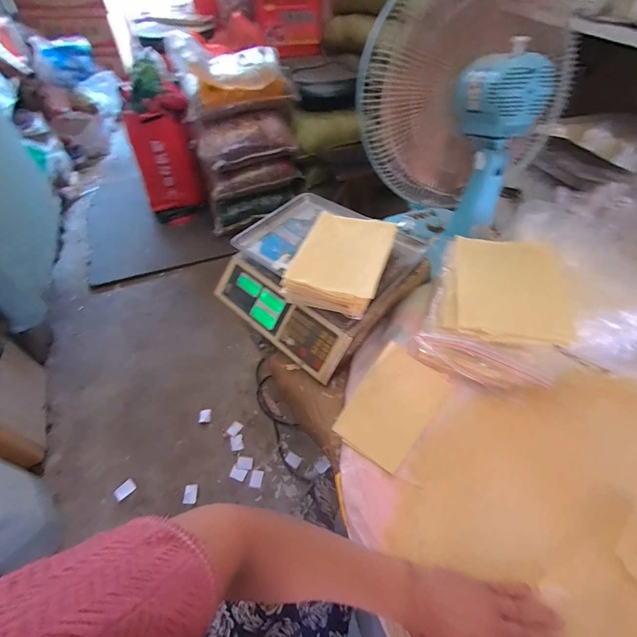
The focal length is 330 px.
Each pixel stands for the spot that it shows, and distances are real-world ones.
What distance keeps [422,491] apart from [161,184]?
164.6 centimetres

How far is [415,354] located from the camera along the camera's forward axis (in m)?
0.540

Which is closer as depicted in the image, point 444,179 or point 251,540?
point 251,540

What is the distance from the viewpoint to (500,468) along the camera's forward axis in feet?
1.370

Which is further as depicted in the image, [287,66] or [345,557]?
[287,66]

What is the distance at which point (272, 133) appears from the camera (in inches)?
59.25

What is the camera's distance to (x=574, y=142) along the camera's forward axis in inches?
40.23

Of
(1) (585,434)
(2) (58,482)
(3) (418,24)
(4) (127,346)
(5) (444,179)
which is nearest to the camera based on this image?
(1) (585,434)

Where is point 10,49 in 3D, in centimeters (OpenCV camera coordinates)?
(-161.7, -141.5, 173.3)

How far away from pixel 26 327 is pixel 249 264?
2.525 feet

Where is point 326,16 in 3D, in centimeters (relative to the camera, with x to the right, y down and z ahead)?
(4.5, -169.4, 185.4)

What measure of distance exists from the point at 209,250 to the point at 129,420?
1.069 meters

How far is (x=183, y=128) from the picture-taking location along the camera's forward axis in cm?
147.9

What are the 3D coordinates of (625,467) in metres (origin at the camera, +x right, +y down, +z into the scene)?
(0.385, 0.187, 0.414)

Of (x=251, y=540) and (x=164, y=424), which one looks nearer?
(x=251, y=540)

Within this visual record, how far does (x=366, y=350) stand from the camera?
58.8cm

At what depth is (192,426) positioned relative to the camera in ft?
3.358

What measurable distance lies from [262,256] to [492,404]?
0.491 meters

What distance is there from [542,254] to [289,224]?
0.495 meters

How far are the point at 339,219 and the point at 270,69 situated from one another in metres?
1.230

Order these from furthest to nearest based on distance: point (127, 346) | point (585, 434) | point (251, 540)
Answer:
point (127, 346) → point (585, 434) → point (251, 540)

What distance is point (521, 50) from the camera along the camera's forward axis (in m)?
0.503

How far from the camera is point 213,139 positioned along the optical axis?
138.4 cm
